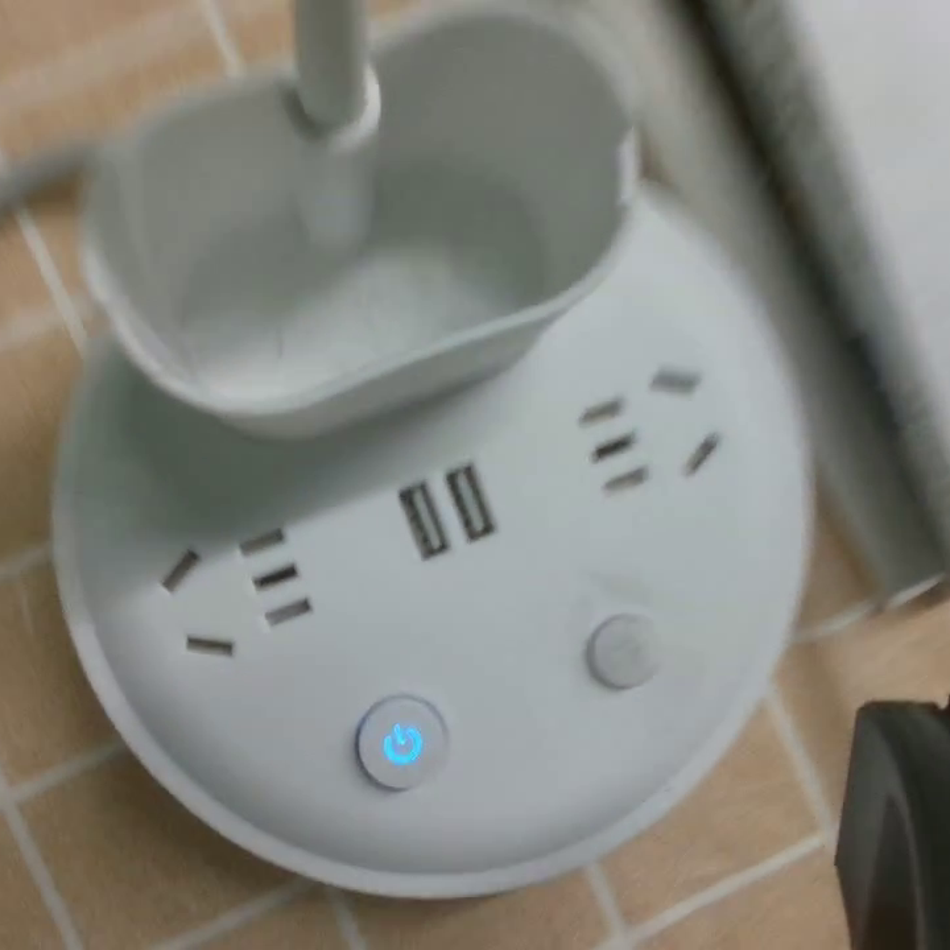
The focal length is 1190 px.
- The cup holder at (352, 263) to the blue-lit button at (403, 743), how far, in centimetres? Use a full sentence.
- The distance from the cup holder at (352, 263) to the blue-lit button at (403, 743) is 8.4 centimetres.
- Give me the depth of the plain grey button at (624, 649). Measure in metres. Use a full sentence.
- The estimated depth of the plain grey button at (624, 649) from the camera is 0.219 metres.
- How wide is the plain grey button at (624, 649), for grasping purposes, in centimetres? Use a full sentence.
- Measured across, the plain grey button at (624, 649) comes to 1.3 centimetres.
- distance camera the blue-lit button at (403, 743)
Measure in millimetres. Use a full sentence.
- In this image, the depth of the blue-lit button at (403, 743) is roughly 210 millimetres.
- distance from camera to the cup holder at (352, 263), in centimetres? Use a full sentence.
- From the viewpoint of this photo, the cup holder at (352, 263) is 20.4 centimetres away.
